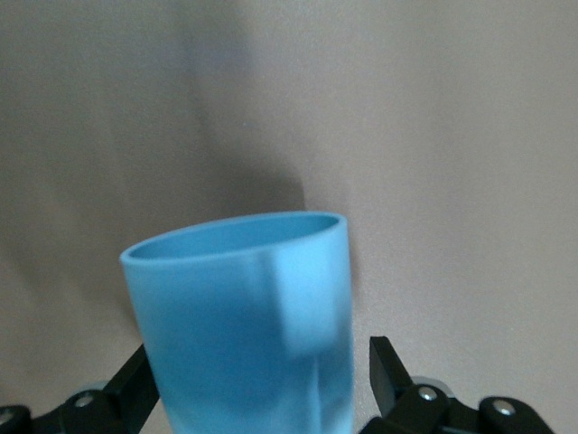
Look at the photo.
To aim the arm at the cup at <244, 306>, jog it 4 mm to the left and 40 mm up.
